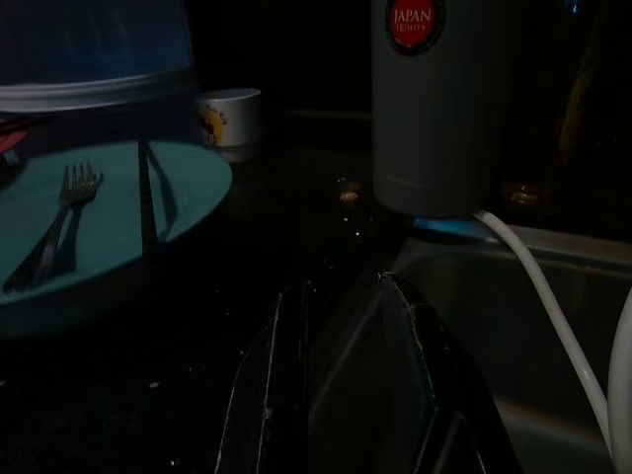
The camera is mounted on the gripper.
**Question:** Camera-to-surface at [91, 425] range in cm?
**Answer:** 18.7

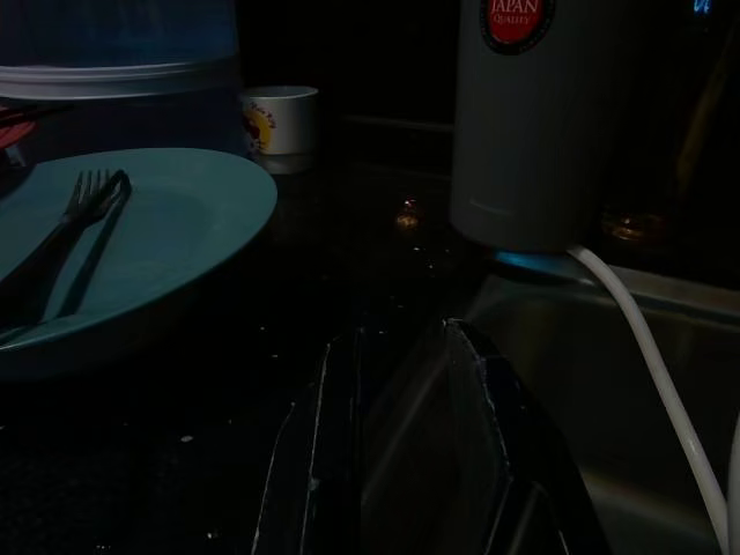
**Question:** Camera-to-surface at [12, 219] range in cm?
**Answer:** 26.5

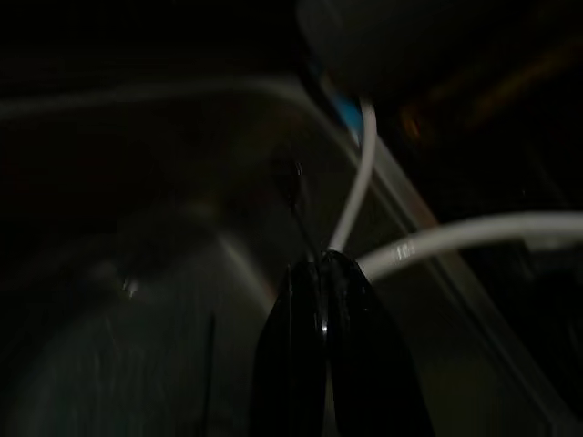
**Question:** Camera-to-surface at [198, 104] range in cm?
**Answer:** 24.8

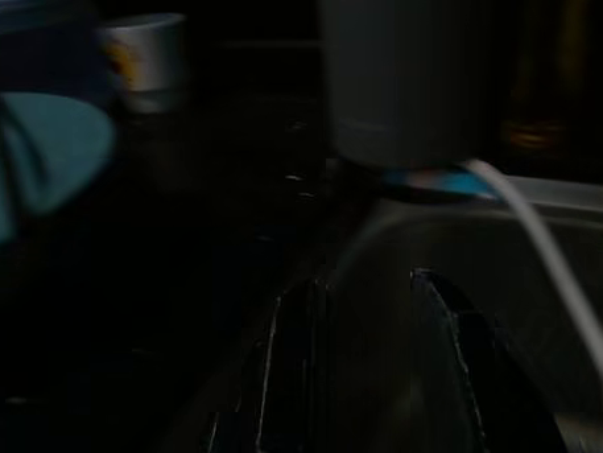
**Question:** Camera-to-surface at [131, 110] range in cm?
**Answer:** 52.7

